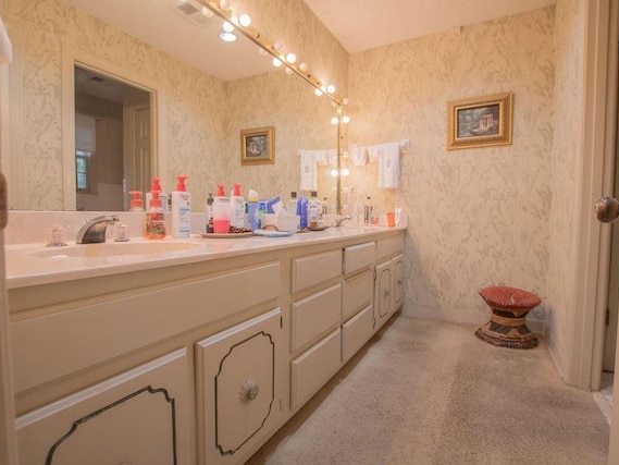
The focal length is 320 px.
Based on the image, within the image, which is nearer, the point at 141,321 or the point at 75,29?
the point at 141,321

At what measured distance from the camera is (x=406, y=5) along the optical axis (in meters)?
2.12

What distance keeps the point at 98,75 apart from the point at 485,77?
2.36m

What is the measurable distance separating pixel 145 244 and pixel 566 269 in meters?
1.96

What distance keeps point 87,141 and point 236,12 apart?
1.00 metres

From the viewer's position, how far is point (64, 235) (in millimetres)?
1036

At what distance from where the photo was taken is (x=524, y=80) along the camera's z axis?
2.16 meters

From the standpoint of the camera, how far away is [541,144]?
2135mm

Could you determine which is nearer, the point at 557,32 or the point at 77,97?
the point at 77,97

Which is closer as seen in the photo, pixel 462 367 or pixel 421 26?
pixel 462 367

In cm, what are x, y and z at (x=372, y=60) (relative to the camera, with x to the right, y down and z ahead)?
(53, -142, 266)

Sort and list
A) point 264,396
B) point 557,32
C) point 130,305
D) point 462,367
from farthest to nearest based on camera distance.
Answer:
point 557,32 > point 462,367 > point 264,396 > point 130,305

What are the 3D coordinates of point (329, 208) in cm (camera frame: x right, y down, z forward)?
(16, -19, 255)

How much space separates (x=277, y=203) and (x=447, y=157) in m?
1.48

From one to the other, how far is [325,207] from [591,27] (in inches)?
68.0

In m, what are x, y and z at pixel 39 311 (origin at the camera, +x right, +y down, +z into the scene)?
(-0.41, 0.12, 0.51)

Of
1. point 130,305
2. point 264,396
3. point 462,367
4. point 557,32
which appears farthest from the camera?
point 557,32

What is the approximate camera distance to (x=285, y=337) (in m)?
1.10

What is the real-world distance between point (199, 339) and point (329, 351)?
0.75 metres

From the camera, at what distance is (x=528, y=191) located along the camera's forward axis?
219 centimetres

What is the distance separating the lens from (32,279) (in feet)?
1.59

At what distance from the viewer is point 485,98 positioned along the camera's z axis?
2.26 metres

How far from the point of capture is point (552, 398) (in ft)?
4.58
